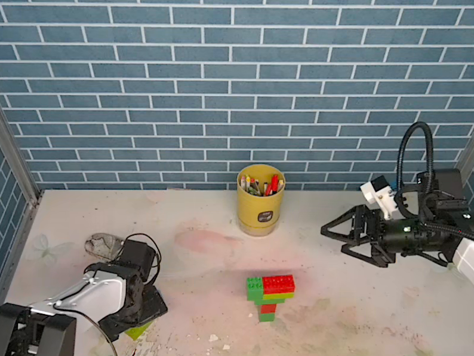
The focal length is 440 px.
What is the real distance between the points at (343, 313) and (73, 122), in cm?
79.7
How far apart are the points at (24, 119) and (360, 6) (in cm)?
81.5
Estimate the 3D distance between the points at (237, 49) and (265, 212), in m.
0.369
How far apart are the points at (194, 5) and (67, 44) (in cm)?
29.0
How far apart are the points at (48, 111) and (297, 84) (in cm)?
60.3
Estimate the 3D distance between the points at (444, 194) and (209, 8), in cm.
57.8
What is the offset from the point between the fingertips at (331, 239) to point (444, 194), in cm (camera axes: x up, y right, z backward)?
6.9, 13.6, 14.4
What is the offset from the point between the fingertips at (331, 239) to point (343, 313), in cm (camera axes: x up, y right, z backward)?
-17.1, 7.2, -18.5
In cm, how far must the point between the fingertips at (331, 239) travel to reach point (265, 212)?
27.1
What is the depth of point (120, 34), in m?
0.924
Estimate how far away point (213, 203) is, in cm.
121.6
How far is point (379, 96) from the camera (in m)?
1.044
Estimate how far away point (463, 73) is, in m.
1.001
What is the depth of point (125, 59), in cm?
96.8
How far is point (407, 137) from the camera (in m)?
0.746
